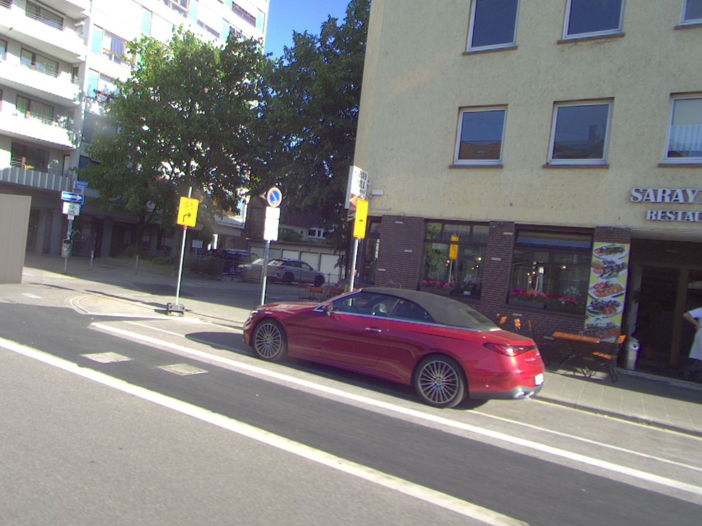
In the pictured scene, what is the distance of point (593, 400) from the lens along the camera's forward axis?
28.0 feet

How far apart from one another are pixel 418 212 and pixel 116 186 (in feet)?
70.9

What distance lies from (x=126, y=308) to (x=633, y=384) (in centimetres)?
1116

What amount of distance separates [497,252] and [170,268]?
18.9 metres

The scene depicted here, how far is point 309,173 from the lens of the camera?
1963 centimetres

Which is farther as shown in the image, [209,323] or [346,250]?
[346,250]

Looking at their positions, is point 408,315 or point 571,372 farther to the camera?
point 571,372

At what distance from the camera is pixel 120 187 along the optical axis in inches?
1118

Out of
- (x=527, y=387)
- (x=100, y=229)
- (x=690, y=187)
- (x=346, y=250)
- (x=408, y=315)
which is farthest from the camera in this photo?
(x=100, y=229)

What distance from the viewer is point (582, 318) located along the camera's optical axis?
36.8ft

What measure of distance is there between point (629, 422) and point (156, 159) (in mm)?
22976

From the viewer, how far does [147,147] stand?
25.9m

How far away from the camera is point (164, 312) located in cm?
1232

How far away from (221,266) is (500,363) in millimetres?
22480

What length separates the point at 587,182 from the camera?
1139 cm

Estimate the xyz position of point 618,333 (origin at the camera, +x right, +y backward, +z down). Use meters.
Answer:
(5.53, -10.95, 1.42)

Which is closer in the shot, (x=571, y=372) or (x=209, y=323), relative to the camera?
(x=571, y=372)

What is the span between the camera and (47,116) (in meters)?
31.6

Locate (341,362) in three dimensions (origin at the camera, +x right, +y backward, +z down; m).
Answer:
(-0.14, -7.45, 1.41)

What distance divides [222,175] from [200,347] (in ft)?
73.9

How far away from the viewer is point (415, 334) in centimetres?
693

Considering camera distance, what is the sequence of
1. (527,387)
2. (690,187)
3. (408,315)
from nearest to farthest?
(527,387) < (408,315) < (690,187)

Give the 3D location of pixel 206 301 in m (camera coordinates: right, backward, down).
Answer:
(-4.68, -16.14, 1.20)
